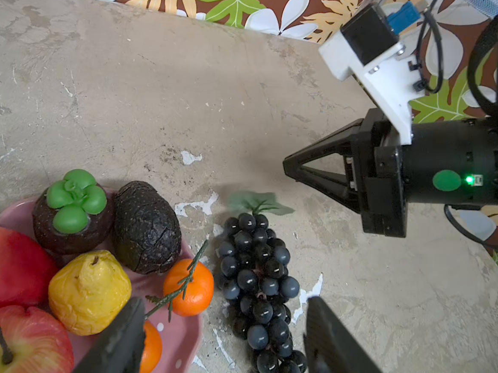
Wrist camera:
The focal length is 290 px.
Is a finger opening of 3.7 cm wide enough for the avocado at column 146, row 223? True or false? false
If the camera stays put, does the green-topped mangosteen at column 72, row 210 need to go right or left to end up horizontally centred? right
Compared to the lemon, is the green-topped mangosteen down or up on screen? up
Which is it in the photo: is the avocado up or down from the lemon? up
